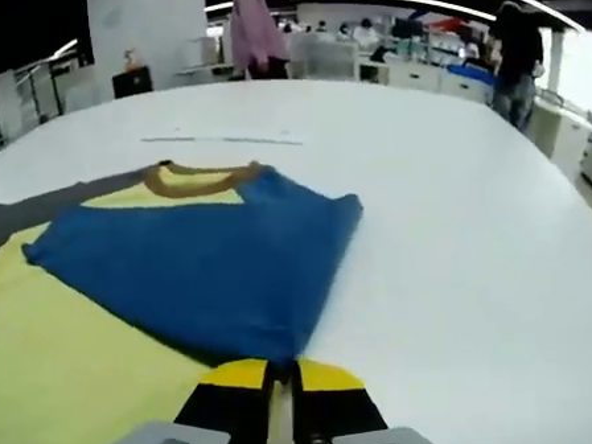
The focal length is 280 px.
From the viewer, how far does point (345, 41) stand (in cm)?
176.0

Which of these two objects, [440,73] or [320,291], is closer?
[320,291]

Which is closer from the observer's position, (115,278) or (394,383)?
(394,383)

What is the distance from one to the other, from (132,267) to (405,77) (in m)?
2.184

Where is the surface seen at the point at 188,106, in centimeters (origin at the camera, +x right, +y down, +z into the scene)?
(-24.9, -27.5, 58.6)

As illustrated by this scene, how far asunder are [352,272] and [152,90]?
287.8 centimetres

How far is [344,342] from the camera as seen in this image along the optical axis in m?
0.134

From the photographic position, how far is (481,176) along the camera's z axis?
0.273 metres

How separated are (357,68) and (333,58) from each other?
19.3 cm

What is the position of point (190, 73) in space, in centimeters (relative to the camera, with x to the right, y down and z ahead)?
(-102.1, -150.1, 238.0)

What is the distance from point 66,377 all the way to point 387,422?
17.2 cm

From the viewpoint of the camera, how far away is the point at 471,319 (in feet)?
0.431

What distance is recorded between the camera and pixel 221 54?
7.229ft

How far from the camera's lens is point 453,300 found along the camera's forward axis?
0.144 metres

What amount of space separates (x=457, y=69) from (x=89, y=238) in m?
2.398

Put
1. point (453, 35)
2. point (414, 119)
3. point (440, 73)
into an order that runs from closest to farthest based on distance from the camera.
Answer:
point (414, 119), point (440, 73), point (453, 35)

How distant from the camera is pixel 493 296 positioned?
0.141 metres

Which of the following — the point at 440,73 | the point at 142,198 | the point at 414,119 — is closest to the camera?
the point at 142,198

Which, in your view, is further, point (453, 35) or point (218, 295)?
point (453, 35)

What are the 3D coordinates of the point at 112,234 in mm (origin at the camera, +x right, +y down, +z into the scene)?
(-150, 10, 195)

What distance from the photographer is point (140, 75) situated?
2.052 m

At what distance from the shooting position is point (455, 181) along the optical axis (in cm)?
26.2

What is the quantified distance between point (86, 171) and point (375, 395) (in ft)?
1.502
